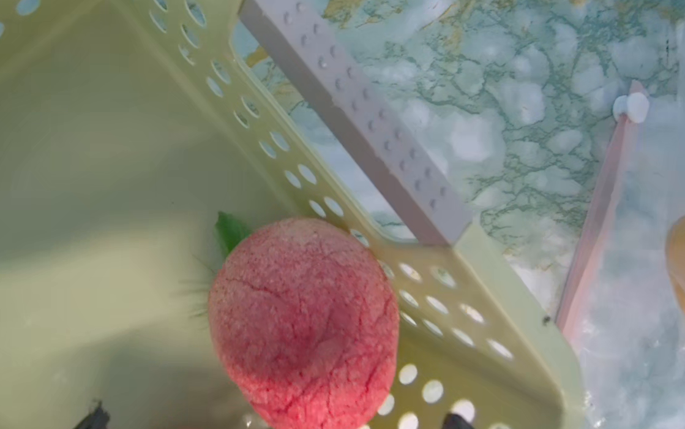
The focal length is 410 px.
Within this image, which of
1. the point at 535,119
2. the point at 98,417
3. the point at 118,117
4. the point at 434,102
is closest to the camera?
the point at 98,417

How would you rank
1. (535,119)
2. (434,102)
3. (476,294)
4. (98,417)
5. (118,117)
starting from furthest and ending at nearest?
(535,119) → (434,102) → (118,117) → (476,294) → (98,417)

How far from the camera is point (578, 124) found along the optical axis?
261 mm

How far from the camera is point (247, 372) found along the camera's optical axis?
0.12 m

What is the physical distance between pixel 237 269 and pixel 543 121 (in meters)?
0.20

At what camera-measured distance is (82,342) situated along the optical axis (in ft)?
0.48

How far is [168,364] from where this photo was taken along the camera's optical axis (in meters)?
0.16

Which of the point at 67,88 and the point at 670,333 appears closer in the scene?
the point at 67,88

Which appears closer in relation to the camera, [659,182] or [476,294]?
[476,294]

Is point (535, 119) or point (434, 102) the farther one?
point (535, 119)

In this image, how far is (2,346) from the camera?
133 millimetres

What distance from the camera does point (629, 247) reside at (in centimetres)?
27.5

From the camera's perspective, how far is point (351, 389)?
128 millimetres

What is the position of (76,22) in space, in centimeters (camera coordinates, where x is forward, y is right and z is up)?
(14.4, -10.5, 7.1)

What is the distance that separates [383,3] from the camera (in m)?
0.21

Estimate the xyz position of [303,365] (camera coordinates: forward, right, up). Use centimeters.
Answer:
(12.2, -1.2, -4.1)

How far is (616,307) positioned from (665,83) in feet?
0.43

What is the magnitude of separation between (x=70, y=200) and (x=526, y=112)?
231 millimetres

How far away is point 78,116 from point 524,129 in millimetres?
222

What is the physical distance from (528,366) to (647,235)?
187 millimetres

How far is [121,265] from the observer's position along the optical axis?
0.497 ft

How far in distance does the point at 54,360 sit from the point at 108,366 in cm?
2.0

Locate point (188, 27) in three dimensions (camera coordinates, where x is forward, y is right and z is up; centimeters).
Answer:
(12.9, -5.1, 5.8)
